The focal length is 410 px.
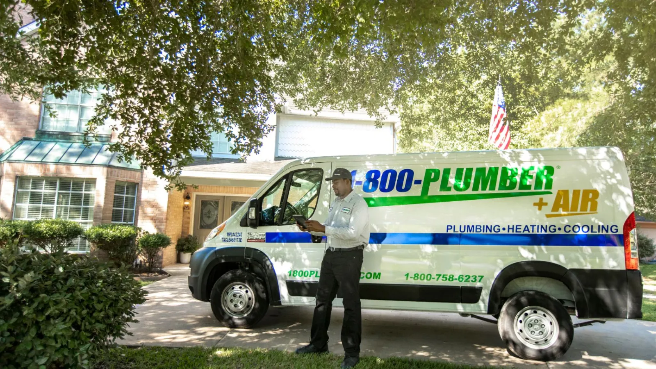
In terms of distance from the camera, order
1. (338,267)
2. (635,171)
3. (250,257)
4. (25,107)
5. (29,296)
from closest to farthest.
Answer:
1. (29,296)
2. (338,267)
3. (250,257)
4. (25,107)
5. (635,171)

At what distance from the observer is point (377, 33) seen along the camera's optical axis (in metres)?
8.52

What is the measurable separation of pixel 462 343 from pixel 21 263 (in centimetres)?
496

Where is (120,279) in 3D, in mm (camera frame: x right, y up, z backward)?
(-1832, -835, -3662)

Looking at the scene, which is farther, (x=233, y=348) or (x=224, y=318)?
(x=224, y=318)

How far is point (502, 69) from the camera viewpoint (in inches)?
442

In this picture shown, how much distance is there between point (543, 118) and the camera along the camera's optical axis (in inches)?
464

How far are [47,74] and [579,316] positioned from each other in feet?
26.1

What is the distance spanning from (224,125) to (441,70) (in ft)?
18.8

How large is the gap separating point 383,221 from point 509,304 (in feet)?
5.83

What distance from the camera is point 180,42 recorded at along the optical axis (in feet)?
20.1

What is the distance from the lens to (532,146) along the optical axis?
1566 centimetres

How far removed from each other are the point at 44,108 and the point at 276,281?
11.3 metres

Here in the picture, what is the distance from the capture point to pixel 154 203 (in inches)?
502

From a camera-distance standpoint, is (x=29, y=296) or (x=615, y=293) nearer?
(x=29, y=296)

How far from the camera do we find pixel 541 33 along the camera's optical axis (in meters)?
7.05

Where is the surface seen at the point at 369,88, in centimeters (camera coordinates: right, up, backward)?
(108, 252, -1087)

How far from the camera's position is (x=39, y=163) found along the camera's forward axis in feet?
38.3

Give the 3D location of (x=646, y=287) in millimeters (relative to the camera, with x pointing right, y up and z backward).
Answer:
(10134, -3282, -13188)

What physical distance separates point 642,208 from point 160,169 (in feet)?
59.8

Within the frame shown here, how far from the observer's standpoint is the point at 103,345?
3.38m

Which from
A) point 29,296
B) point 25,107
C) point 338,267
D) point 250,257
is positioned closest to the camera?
point 29,296

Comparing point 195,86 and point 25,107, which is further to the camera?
point 25,107
